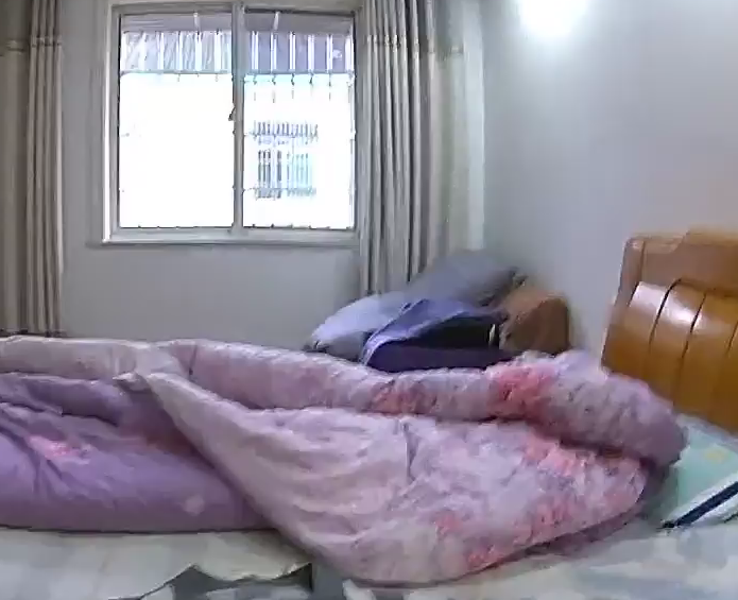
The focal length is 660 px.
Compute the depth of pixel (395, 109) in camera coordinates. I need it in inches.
137.9in
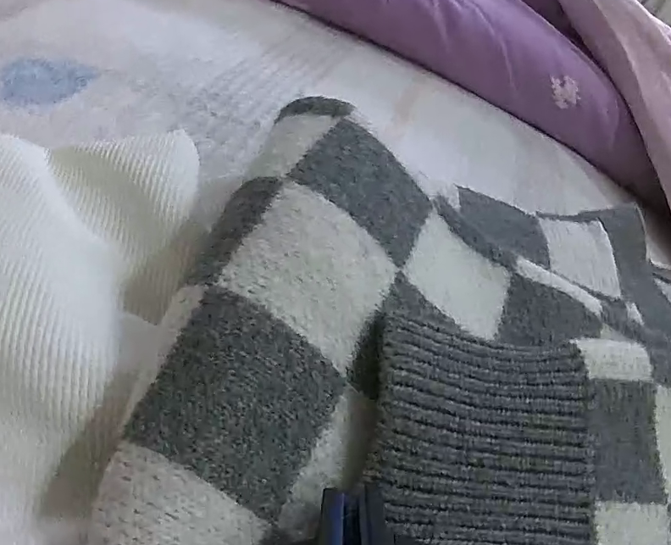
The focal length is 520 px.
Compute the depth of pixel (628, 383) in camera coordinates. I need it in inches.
6.4in
